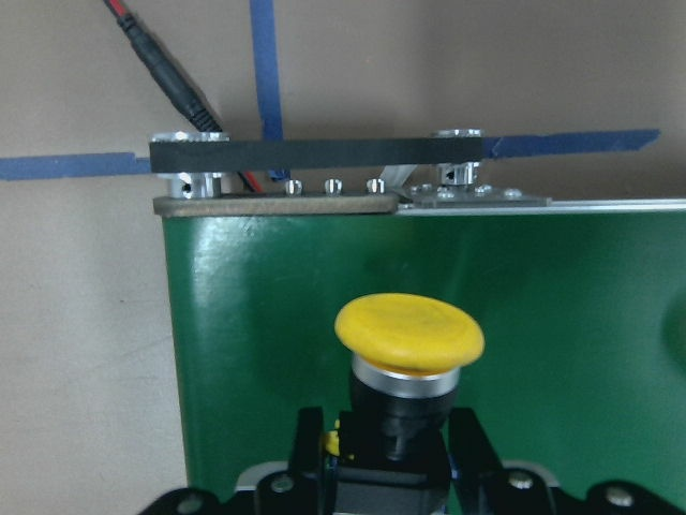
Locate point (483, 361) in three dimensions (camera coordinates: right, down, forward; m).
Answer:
(0.051, 0.038, 0.184)

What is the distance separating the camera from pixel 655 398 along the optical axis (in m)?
0.194

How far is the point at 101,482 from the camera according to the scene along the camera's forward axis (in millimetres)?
259

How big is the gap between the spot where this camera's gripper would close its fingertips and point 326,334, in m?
0.040

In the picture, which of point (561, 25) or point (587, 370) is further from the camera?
point (561, 25)

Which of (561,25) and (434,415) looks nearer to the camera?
(434,415)

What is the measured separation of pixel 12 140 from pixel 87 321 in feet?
0.289

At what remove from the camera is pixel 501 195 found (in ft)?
0.591

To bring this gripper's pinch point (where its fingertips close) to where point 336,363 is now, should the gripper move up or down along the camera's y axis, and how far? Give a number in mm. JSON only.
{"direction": "up", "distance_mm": 20}

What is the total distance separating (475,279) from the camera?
0.176 m

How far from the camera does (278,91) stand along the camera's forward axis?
223 mm

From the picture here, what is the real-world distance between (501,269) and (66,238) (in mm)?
192

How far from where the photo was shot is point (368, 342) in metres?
0.130

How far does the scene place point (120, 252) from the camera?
23.4 centimetres

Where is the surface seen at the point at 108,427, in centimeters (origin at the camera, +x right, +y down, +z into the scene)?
(-12.1, 8.6, 25.3)

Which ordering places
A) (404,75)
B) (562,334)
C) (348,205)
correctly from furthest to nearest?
1. (404,75)
2. (562,334)
3. (348,205)

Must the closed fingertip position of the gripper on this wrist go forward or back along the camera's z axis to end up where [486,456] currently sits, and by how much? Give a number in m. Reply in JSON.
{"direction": "back", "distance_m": 0.036}

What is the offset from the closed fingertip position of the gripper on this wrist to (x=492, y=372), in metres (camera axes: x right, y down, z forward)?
(0.042, -0.015, 0.025)

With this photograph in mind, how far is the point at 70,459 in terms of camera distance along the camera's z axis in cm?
25.5

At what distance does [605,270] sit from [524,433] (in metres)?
0.069

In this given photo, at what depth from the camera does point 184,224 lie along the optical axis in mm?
162

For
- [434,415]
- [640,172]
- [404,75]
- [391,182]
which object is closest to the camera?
[434,415]

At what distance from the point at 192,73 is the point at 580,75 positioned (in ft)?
0.587

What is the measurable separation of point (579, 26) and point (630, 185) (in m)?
0.081

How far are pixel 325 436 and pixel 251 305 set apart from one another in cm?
5.1

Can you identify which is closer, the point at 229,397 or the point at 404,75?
the point at 229,397

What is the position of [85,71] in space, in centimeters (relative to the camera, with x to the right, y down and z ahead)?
(-11.3, -8.1, 21.4)
